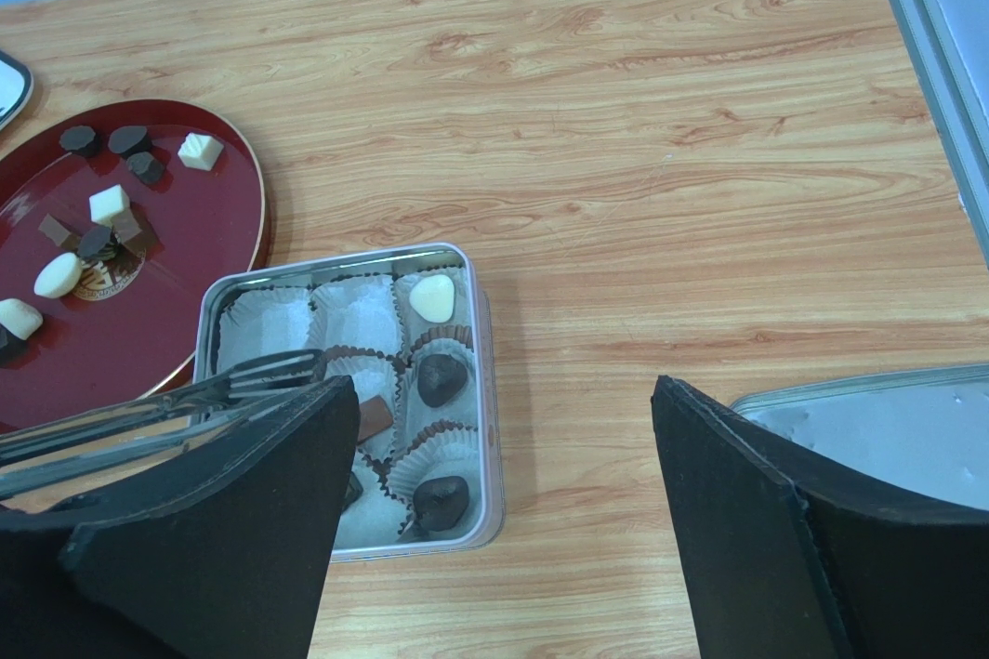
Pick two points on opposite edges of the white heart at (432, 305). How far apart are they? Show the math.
Actual span ≈ 3.2 cm
Opposite edges: (432, 276), (432, 322)
Span in the image = 322 − 276 = 46 px
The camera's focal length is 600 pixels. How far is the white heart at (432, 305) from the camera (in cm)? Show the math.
Distance from the camera = focal length × actual span / span in the image = 600 × 3.2 / 46 = 41.7 cm
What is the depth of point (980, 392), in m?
0.351
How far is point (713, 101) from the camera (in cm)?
46.1
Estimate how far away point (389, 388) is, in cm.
38.1
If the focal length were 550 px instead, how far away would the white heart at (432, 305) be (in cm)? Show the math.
Distance from the camera = focal length × actual span / span in the image = 550 × 3.2 / 46 = 38.3 cm
